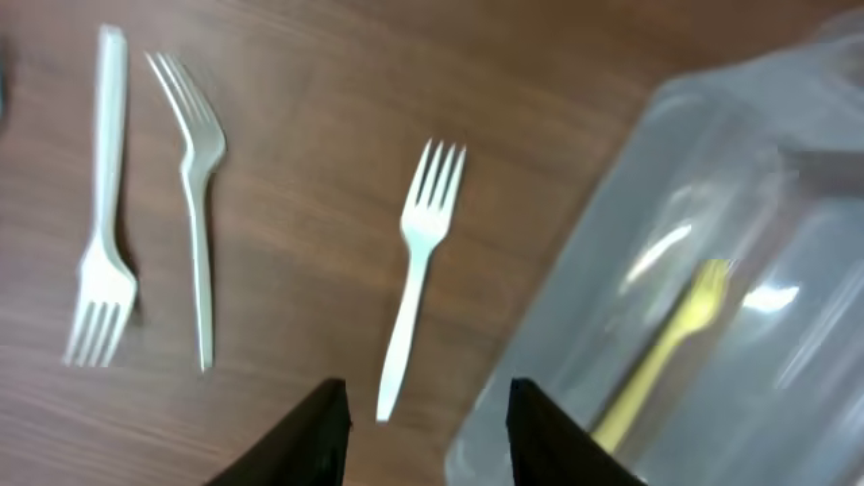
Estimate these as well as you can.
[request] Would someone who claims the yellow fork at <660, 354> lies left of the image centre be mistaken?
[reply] yes
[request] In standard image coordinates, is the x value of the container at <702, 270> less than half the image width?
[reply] no
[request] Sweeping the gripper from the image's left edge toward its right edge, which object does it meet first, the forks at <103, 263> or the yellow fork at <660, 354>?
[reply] the forks
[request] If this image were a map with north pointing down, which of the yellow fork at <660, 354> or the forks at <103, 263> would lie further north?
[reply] the yellow fork
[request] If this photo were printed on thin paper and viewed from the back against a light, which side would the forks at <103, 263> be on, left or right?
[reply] right
